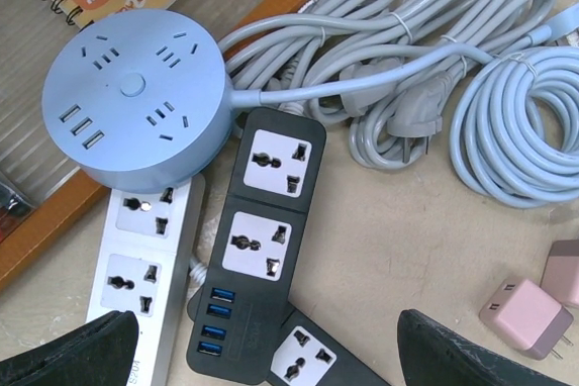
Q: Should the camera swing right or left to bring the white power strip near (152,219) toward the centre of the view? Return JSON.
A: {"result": "left"}
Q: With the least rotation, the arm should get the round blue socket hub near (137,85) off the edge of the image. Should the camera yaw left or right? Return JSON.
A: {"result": "right"}
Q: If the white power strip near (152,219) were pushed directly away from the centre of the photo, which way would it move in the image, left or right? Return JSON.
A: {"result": "left"}
